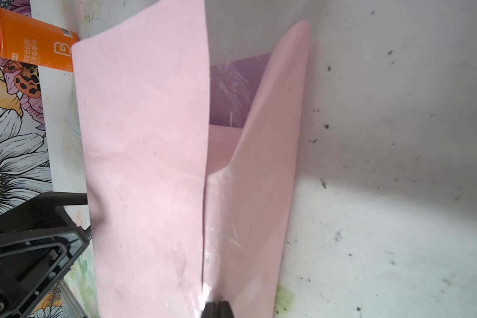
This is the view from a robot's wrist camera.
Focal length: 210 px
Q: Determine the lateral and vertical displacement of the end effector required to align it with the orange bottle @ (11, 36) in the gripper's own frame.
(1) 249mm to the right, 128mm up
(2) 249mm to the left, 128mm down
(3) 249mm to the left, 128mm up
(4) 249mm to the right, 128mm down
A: 3
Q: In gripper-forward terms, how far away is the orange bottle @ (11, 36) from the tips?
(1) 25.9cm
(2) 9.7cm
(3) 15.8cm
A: 1
